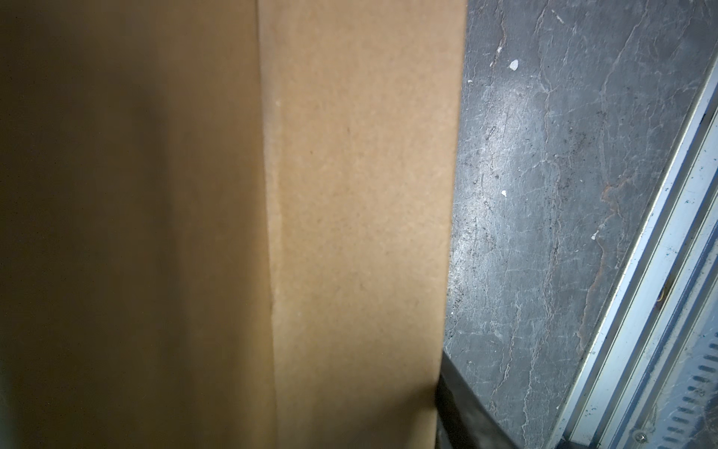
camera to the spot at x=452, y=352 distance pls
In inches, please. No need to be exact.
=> around 10 in
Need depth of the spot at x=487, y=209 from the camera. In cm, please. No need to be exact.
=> around 22 cm
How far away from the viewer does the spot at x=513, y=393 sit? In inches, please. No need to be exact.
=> around 10 in
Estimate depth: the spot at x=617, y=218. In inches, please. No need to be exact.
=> around 9 in
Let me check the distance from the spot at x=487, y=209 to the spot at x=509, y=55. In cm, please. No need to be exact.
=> around 12 cm
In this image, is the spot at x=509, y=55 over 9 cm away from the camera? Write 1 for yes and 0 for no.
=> 1
